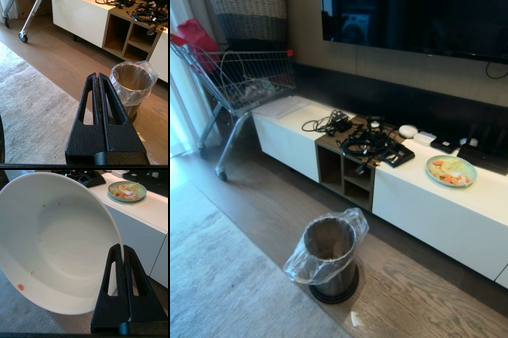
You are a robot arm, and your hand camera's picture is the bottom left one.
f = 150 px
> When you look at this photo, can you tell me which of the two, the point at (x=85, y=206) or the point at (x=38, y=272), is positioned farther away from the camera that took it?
the point at (x=38, y=272)
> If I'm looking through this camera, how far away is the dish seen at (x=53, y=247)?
18.7 cm
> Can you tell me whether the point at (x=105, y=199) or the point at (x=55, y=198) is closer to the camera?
the point at (x=55, y=198)
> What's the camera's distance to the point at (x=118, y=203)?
71.5 cm
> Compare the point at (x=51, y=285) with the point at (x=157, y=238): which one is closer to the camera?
the point at (x=51, y=285)
